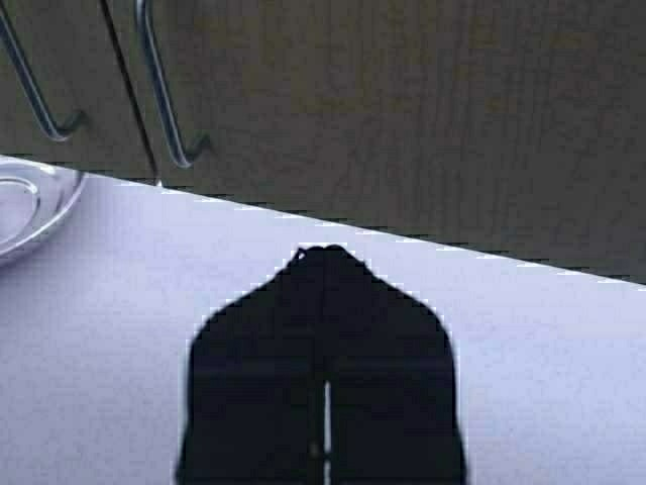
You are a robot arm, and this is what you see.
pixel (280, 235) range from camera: 74 cm
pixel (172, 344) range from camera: 64 cm
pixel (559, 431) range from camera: 59 cm
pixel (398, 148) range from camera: 31 cm
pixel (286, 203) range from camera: 35 cm
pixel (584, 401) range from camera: 61 cm
